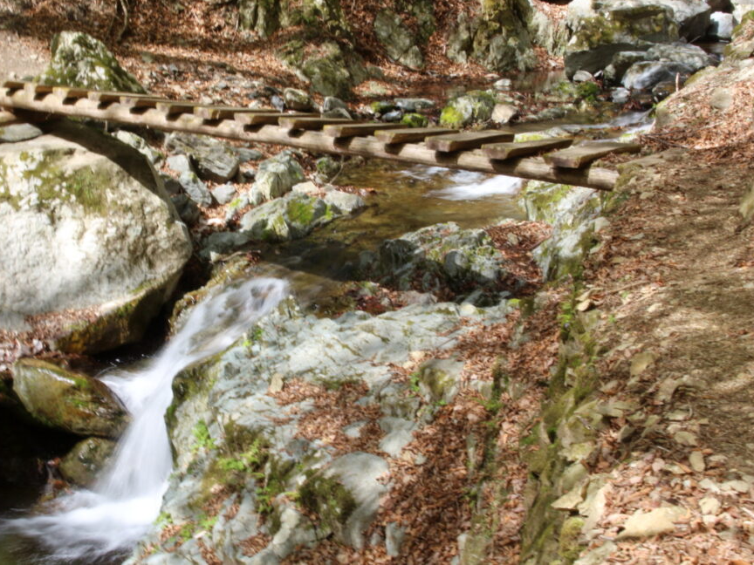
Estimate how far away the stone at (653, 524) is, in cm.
201.6
